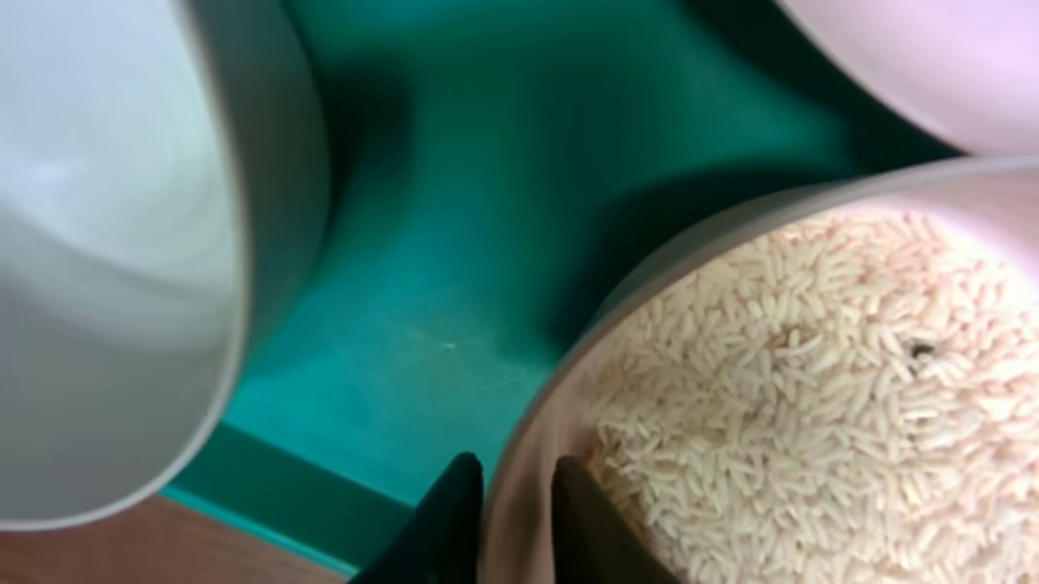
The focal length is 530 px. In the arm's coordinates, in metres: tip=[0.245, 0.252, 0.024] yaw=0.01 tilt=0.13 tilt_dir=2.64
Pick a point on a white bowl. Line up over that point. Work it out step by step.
White bowl: pixel (944, 55)
Spot straight below the gripper: (513, 482)
Gap right in the image ~ 0.066 m
Gap up in the image ~ 0.071 m
Image right, in the arm's axes = (cos(yaw), sin(yaw)) = (cos(0.01), sin(0.01)) = (1.000, 0.010)
Image up, in the arm's axes = (-sin(yaw), cos(yaw)) = (-0.010, 1.000)
Move = gap right * image right + gap up * image up = 0.066 * (1.000, 0.010) + 0.071 * (-0.010, 1.000) = (0.065, 0.072) m
Target = tip + move = (0.245, 0.252) + (0.065, 0.072) = (0.310, 0.324) m
Distance to move = sqrt(0.065**2 + 0.072**2) = 0.097 m
Lined up before the move (within 0.02 m)? 0.097 >= 0.02, so no
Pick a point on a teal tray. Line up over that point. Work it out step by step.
Teal tray: pixel (554, 127)
Spot straight below the gripper: (513, 482)
Gap right in the image ~ 0.005 m
Gap up in the image ~ 0.059 m
Image right, in the arm's axes = (cos(yaw), sin(yaw)) = (cos(0.01), sin(0.01)) = (1.000, 0.010)
Image up, in the arm's axes = (-sin(yaw), cos(yaw)) = (-0.010, 1.000)
Move = gap right * image right + gap up * image up = 0.005 * (1.000, 0.010) + 0.059 * (-0.010, 1.000) = (0.004, 0.059) m
Target = tip + move = (0.245, 0.252) + (0.004, 0.059) = (0.249, 0.311) m
Distance to move = sqrt(0.004**2 + 0.059**2) = 0.059 m
Lined up before the move (within 0.02 m)? 0.059 >= 0.02, so no
